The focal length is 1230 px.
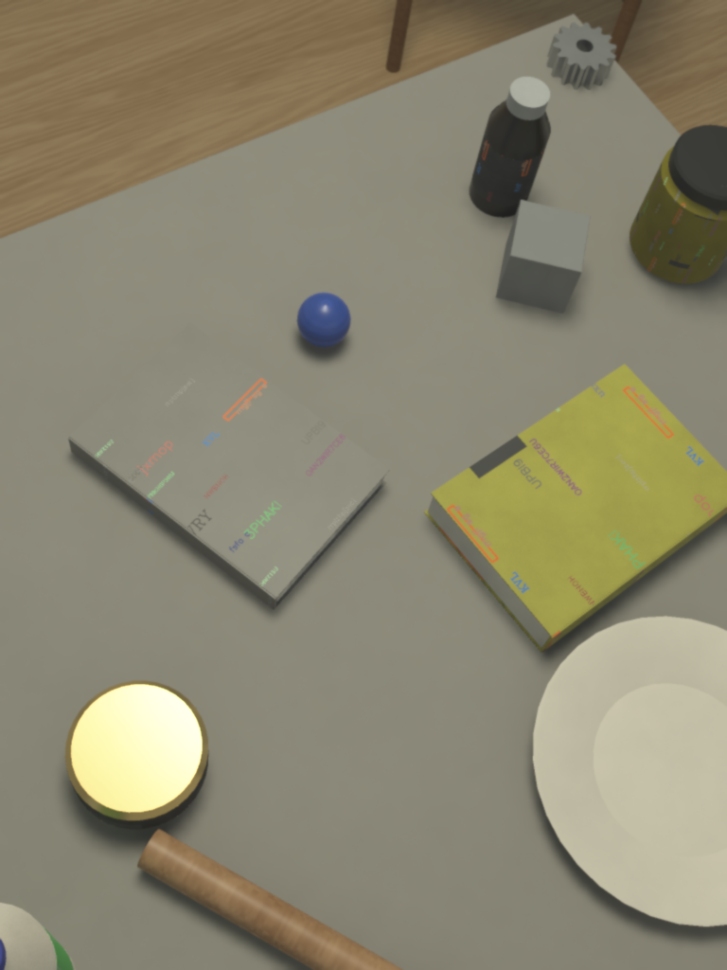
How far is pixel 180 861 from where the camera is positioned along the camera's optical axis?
718 mm

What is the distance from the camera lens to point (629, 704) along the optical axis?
81.5 centimetres

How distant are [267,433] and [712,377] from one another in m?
0.350

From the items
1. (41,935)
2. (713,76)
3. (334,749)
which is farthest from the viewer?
(713,76)

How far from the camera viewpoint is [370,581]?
2.750 ft

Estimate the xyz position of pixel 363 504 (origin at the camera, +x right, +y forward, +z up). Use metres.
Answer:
(0.000, 0.862, -0.014)

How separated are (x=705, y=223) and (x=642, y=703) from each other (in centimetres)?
35.8

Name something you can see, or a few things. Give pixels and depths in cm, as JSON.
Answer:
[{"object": "can", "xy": [137, 754], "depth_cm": 73.4}, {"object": "bottle", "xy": [511, 149], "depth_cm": 92.3}]

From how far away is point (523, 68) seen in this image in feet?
3.508

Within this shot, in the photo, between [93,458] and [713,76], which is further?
[713,76]

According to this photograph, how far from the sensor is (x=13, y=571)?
81.3 centimetres

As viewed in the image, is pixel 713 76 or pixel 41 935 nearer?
pixel 41 935

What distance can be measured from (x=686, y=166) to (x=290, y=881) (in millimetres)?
571

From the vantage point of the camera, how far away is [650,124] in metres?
1.056

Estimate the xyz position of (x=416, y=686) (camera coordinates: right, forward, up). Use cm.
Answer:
(3.5, 80.8, -13.2)

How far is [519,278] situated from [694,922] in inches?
18.38

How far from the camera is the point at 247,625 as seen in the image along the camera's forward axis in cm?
81.4

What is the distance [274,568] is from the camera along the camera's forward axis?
0.812 metres
